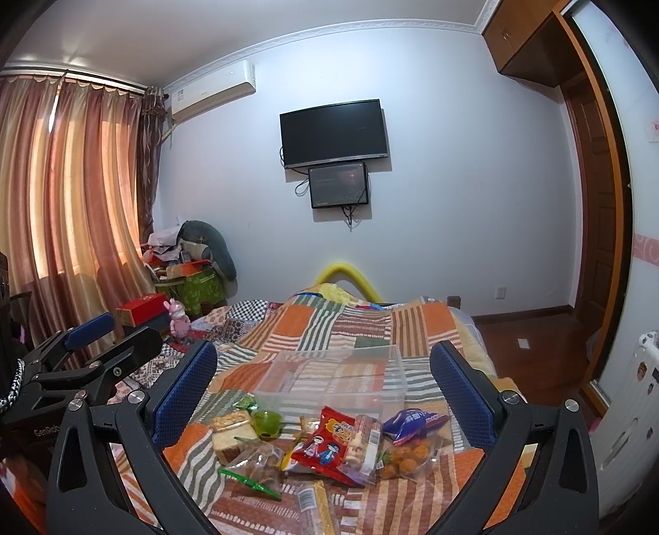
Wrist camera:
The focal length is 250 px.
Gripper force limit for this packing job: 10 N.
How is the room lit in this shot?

The room is fairly bright, with daylight glowing through the curtains on the left.

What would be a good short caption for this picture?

Snacks and a clear box on a bed

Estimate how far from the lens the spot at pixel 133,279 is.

1588 mm

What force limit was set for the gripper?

10 N

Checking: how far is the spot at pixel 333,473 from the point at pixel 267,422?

157 mm

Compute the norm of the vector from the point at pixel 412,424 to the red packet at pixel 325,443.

121 mm

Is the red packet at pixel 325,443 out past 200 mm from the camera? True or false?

true

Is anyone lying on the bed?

No, nobody is.

